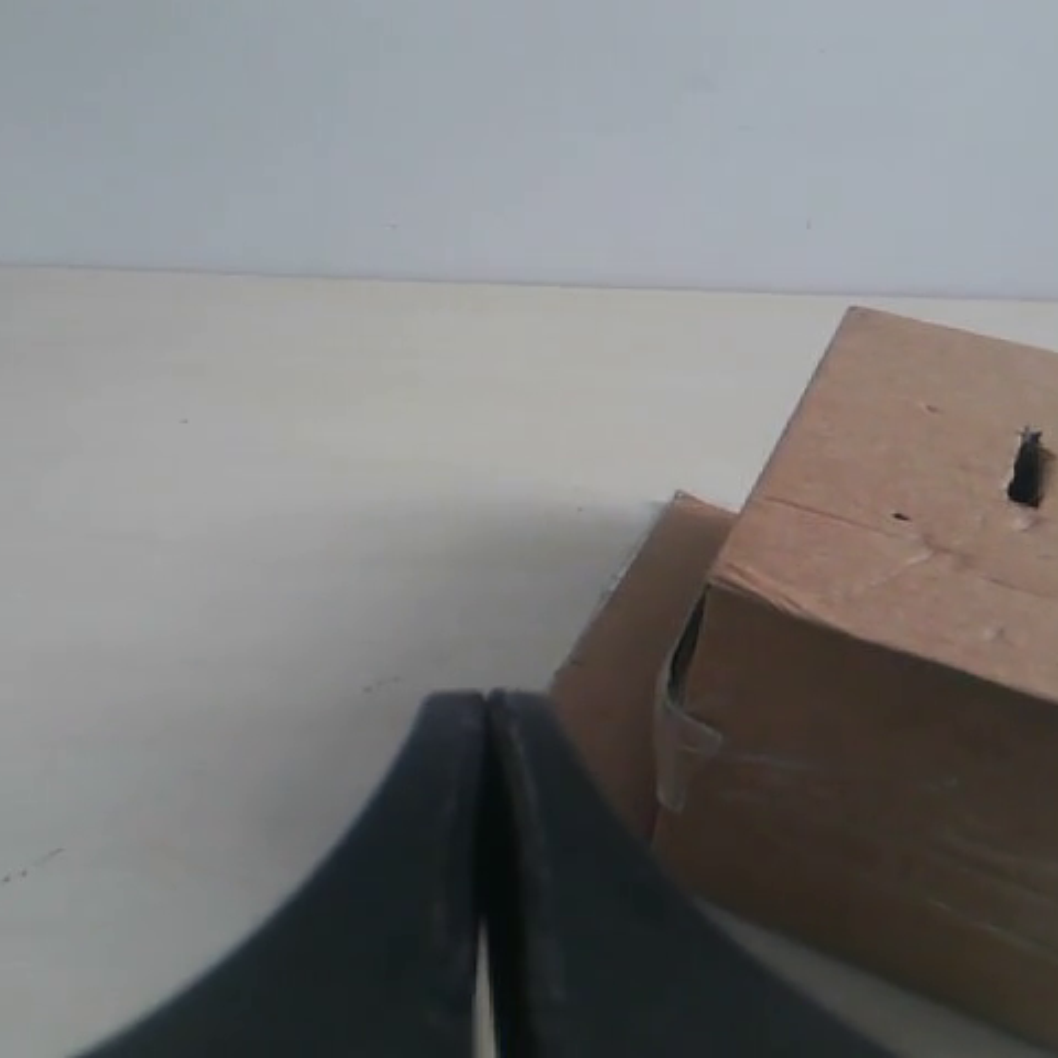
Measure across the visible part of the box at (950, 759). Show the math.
Actual size ≈ 21.2 cm
Edges: (897, 981), (1050, 353)
Apparent size = √((1050 − 897)² + (981 − 353)²) = 646 px
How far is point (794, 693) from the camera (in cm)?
26.3
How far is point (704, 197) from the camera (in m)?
0.66
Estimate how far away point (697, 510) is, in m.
0.47
